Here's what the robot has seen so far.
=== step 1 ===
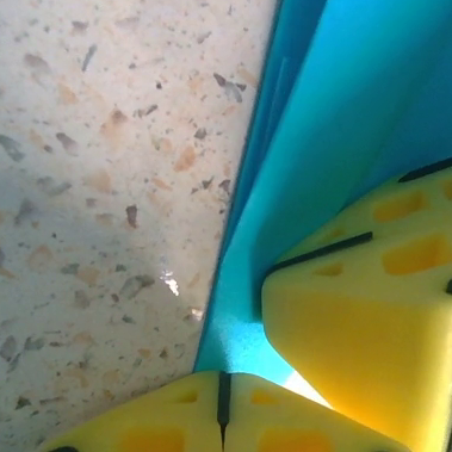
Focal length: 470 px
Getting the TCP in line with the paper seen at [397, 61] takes 1.4 in right and 2.4 in up.
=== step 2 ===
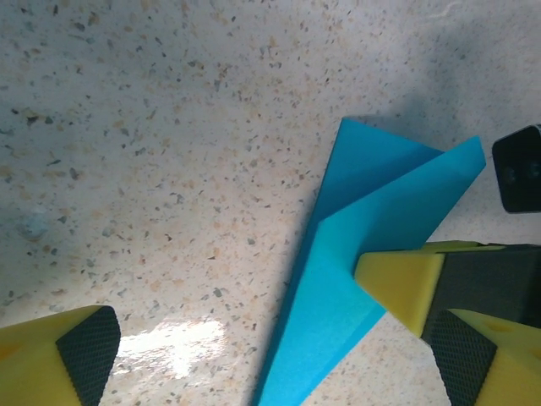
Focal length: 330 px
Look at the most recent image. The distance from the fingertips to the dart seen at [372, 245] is 3.6 in.
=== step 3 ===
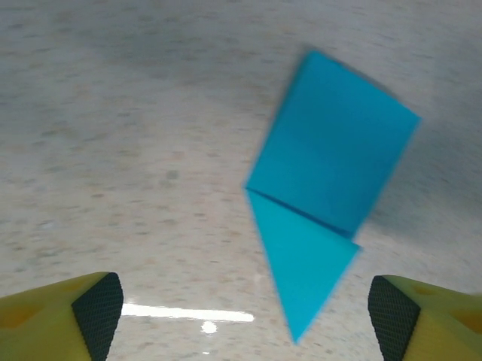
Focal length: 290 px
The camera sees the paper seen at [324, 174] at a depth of 8.0 in.
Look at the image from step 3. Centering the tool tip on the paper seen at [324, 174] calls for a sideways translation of 2.1 in right.
